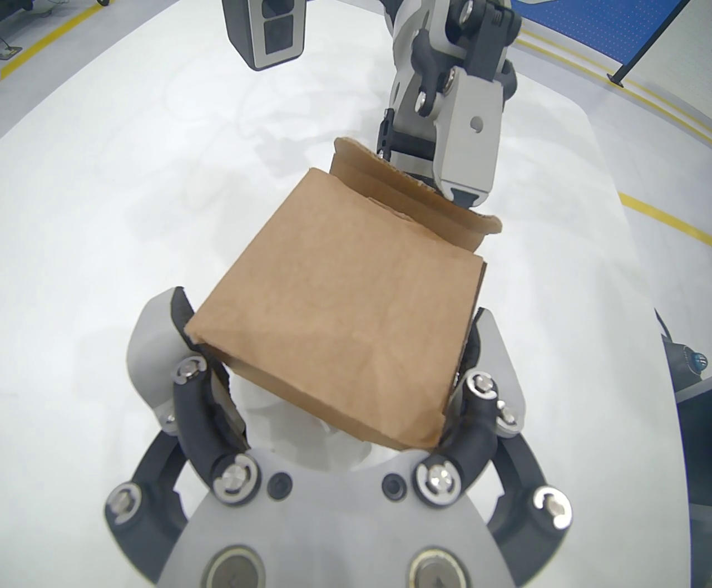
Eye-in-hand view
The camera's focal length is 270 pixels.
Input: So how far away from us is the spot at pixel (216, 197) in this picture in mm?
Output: about 190 millimeters
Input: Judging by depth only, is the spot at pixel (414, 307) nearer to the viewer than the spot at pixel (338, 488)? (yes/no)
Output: no
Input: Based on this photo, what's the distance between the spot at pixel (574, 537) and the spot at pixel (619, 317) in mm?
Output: about 187 millimeters
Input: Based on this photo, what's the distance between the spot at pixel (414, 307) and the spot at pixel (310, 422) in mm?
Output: about 93 millimeters
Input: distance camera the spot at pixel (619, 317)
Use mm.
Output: about 224 millimeters
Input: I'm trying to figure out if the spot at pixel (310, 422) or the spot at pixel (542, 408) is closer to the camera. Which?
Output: the spot at pixel (310, 422)
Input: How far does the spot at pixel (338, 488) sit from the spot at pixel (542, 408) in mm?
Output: about 184 millimeters
